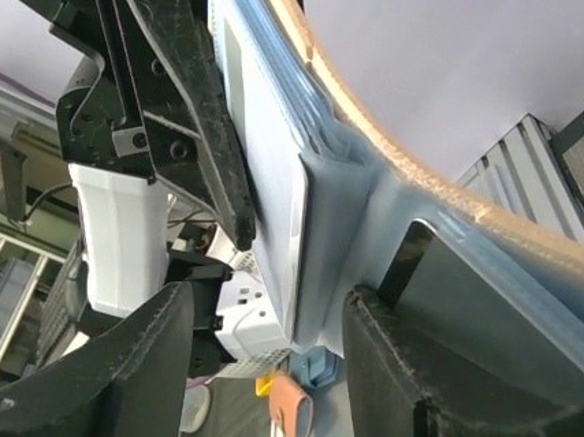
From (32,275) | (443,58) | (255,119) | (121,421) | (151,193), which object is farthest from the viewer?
(32,275)

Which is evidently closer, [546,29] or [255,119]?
[255,119]

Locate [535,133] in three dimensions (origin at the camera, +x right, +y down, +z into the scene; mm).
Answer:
(277, -97, 681)

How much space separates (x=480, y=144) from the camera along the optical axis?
741 mm

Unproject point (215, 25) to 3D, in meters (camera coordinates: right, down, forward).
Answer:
(-0.020, -0.049, 0.151)

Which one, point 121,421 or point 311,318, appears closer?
point 121,421

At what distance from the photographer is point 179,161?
0.669 feet

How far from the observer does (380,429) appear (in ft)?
0.31

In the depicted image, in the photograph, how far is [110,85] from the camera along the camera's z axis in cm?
29.6

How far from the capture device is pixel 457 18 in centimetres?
63.2

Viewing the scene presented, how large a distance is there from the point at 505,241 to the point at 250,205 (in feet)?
0.25

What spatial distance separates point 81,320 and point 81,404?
1.460 ft

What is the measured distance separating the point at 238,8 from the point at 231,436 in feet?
10.53

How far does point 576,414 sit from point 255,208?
12.4 centimetres

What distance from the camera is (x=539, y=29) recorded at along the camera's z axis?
2.089ft

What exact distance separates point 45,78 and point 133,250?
37.2 cm

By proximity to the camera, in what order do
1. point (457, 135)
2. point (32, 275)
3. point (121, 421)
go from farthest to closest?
point (32, 275)
point (457, 135)
point (121, 421)

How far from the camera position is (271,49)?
11.8cm

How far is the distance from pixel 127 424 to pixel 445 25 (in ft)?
2.08

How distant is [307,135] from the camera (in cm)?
11.0

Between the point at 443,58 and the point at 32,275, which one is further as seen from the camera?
the point at 32,275

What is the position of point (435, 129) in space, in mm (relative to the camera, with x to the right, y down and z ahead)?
(175, -109, 728)

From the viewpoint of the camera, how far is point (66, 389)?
0.08 metres
